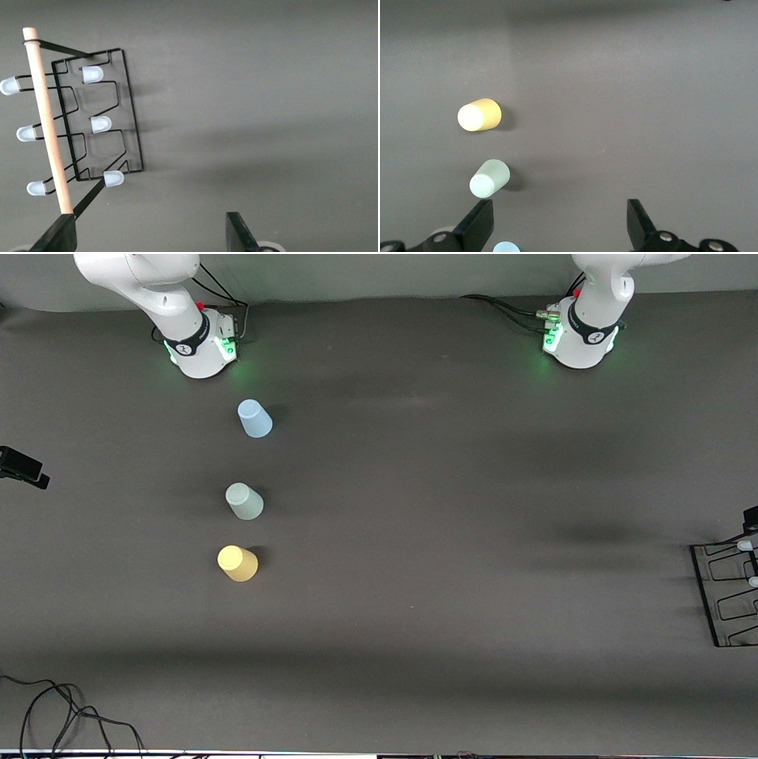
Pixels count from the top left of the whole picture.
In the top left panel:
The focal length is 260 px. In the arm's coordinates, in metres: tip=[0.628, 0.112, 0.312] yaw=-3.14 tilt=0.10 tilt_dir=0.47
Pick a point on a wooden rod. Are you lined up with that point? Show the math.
Wooden rod: at (47, 127)
Spot straight below the gripper: (177, 143)
Gap right in the image: about -0.143 m
Gap up in the image: about 0.053 m
Image right, in the arm's axes = (cos(yaw), sin(yaw)) = (cos(-3.14), sin(-3.14)) = (-1.000, -0.002)
Image up, in the arm's axes = (-sin(yaw), cos(yaw)) = (0.002, -1.000)
Move = gap right * image right + gap up * image up = -0.143 * (-1.000, -0.002) + 0.053 * (0.002, -1.000) = (0.143, -0.053) m
New position = tip + move = (0.628, 0.112) + (0.143, -0.053) = (0.771, 0.059) m
Length of the move = sqrt(0.143^2 + (-0.053)^2) = 0.153 m
Lined up (within 0.02 m)? 0.153 >= 0.02, so no
